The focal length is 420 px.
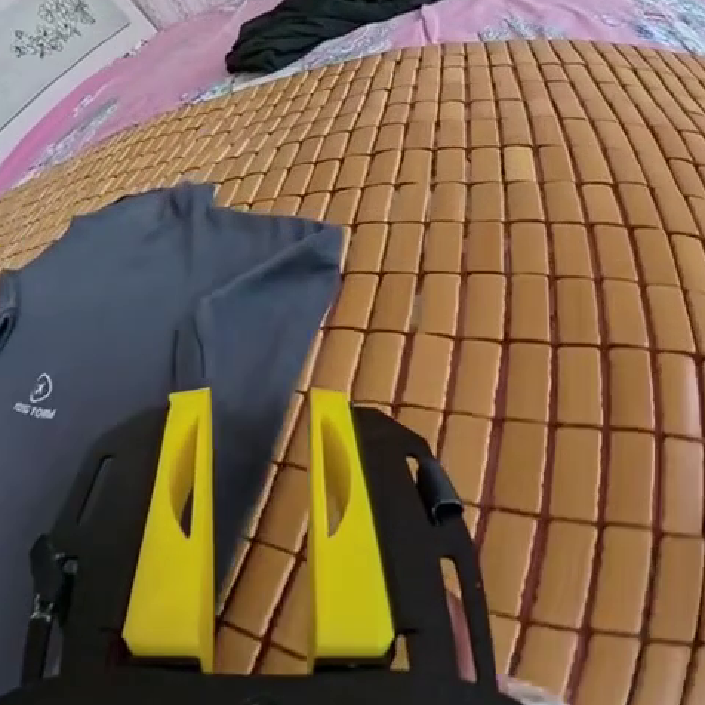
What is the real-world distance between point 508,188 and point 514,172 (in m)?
0.02

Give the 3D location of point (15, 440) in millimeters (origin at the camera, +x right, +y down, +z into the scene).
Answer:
(-251, 63, 240)

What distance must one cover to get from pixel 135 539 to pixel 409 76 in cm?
44.6

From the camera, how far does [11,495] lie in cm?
21.2

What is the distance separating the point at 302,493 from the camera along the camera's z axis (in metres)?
0.18

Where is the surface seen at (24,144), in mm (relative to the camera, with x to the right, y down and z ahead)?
(-898, -637, 872)

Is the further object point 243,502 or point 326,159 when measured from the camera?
point 326,159

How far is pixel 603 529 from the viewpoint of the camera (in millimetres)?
140

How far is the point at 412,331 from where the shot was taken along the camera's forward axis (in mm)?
216

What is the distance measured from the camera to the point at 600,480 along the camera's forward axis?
0.15m

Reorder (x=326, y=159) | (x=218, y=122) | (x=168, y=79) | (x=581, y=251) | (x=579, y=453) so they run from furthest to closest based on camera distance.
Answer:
(x=168, y=79), (x=218, y=122), (x=326, y=159), (x=581, y=251), (x=579, y=453)

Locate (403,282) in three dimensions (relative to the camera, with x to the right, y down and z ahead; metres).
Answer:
(0.029, -0.039, 0.233)

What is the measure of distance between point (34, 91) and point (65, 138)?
1.408ft

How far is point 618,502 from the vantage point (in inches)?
5.66

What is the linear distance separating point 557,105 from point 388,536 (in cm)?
35.5

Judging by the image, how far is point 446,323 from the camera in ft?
0.70

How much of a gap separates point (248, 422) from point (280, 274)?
9.6 cm

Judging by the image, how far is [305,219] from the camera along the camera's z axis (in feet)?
0.90

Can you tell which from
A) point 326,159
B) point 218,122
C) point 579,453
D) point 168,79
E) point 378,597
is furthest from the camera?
point 168,79

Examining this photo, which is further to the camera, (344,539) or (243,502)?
(243,502)

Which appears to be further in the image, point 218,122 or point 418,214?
point 218,122

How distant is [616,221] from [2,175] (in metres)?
1.29

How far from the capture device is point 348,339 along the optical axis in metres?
0.22
